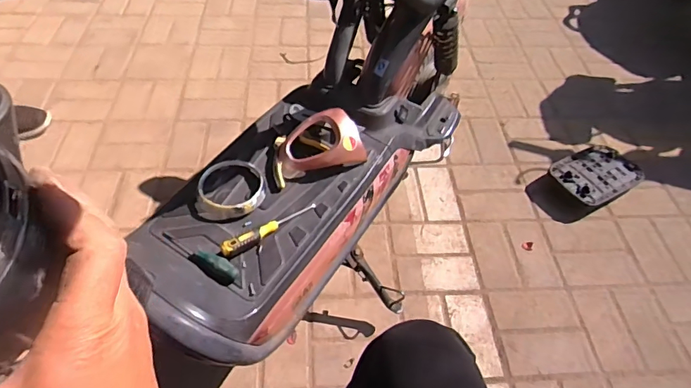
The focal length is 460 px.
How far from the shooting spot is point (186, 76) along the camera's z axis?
144.3 cm

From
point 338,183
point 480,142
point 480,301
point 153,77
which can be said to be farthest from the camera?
point 153,77

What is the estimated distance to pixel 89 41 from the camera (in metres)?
1.524

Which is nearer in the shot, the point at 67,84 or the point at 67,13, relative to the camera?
the point at 67,84

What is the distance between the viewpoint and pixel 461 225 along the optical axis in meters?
1.119

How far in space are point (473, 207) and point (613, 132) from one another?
52.7 centimetres

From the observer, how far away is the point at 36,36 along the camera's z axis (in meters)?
1.543

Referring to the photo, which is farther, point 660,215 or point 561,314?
point 660,215

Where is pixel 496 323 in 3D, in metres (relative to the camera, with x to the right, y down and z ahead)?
(0.320, 0.276, 0.967)

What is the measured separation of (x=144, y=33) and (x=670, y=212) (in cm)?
166.0

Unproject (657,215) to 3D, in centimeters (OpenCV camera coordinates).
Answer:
(75.6, 5.2, 110.3)

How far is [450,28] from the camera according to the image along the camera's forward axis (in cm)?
85.5

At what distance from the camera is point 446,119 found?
0.974m

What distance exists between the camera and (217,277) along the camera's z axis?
2.198 feet

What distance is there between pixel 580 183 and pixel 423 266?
460mm

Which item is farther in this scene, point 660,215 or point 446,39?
point 660,215

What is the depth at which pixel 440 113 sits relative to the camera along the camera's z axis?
0.975 m

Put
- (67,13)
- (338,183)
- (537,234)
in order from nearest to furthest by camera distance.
(338,183) < (537,234) < (67,13)

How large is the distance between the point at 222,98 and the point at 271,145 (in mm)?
645

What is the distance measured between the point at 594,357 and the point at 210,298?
783 millimetres

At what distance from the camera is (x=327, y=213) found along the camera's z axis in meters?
0.747

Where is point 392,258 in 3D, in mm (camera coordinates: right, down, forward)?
(110, 151, 1066)

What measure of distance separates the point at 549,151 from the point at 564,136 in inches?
4.27
